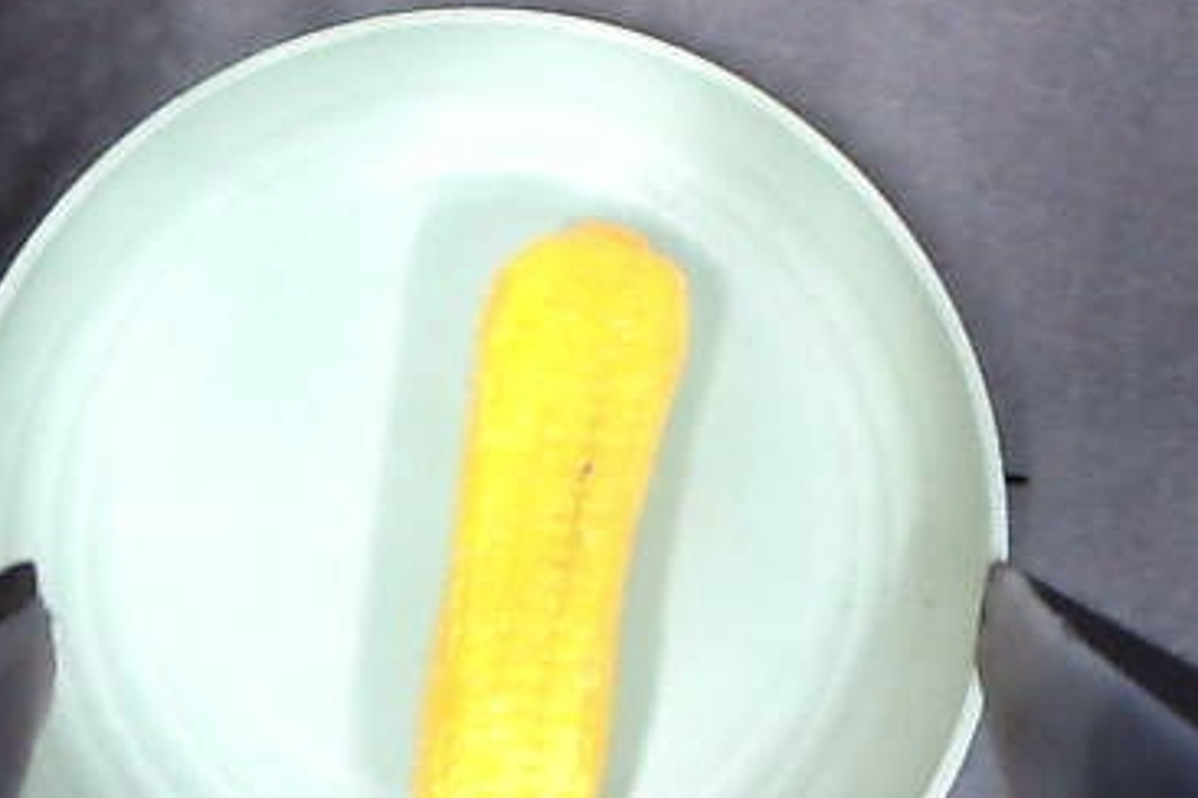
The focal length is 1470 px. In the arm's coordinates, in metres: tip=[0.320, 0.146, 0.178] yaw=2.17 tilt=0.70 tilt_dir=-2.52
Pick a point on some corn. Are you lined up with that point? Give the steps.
Corn: pixel (554, 583)
Going straight down, the gripper lands at: (517, 703)
Offset right in the picture ≈ 0.006 m
Offset up in the picture ≈ 0.020 m
Picture right, in the arm's axes = (cos(yaw), sin(yaw)) = (cos(2.17), sin(2.17)) = (-0.564, 0.826)
Picture up, in the arm's axes = (-sin(yaw), cos(yaw)) = (-0.826, -0.564)
Move = offset right * picture right + offset up * picture up = 0.006 * (-0.564, 0.826) + 0.020 * (-0.826, -0.564) = (-0.020, -0.006) m
Target = tip + move = (0.320, 0.146) + (-0.020, -0.006) = (0.300, 0.140) m
Length of the move = sqrt((-0.020)^2 + (-0.006)^2) = 0.021 m
Lined up (within 0.02 m)? 0.021 >= 0.02, so no
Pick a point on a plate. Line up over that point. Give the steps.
Plate: pixel (201, 358)
Going straight down, the gripper lands at: (517, 703)
Offset right in the picture ≈ -0.066 m
Offset up in the picture ≈ 0.070 m
Picture right, in the arm's axes = (cos(yaw), sin(yaw)) = (cos(2.17), sin(2.17)) = (-0.564, 0.826)
Picture up, in the arm's axes = (-sin(yaw), cos(yaw)) = (-0.826, -0.564)
Move = offset right * picture right + offset up * picture up = -0.066 * (-0.564, 0.826) + 0.070 * (-0.826, -0.564) = (-0.021, -0.094) m
Target = tip + move = (0.320, 0.146) + (-0.021, -0.094) = (0.299, 0.052) m
Length of the move = sqrt((-0.021)^2 + (-0.094)^2) = 0.096 m
Lined up to begin with (within 0.02 m)? 0.096 >= 0.02, so no
